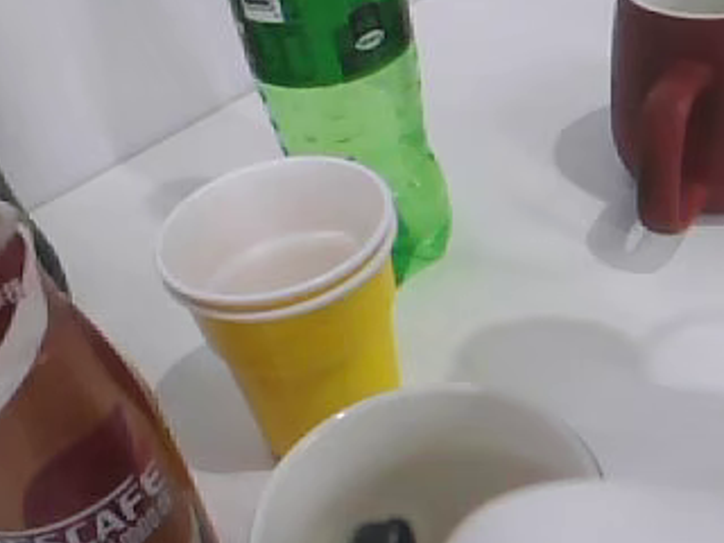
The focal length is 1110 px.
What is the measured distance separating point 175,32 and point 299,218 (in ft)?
0.768

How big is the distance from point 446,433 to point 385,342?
3.27 inches

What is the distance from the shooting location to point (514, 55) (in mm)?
568

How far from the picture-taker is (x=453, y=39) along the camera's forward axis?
1.958ft

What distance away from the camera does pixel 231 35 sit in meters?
0.579

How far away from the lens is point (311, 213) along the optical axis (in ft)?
1.178

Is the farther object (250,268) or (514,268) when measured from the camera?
(514,268)

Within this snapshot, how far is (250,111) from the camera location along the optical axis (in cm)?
57.8

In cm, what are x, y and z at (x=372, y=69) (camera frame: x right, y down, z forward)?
(0.4, -6.9, 38.3)

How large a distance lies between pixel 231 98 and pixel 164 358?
20.4cm

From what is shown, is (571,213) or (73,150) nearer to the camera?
(571,213)

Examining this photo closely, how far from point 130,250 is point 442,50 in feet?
0.663

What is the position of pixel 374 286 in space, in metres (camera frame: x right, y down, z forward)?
(0.004, 0.004, 0.325)

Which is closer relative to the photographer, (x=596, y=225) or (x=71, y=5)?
(x=596, y=225)

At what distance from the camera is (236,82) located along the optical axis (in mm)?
591

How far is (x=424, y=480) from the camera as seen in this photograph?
0.272 metres

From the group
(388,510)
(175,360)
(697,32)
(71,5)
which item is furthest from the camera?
(71,5)

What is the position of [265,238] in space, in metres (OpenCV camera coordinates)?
(-0.031, -0.010, 0.357)

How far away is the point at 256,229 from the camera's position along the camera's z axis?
35.7 cm

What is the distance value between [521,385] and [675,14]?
0.141 m

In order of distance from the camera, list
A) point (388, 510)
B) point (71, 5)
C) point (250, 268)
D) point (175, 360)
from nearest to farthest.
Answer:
1. point (388, 510)
2. point (250, 268)
3. point (175, 360)
4. point (71, 5)

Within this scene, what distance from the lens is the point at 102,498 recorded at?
11.25 inches

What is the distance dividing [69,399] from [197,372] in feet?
0.475
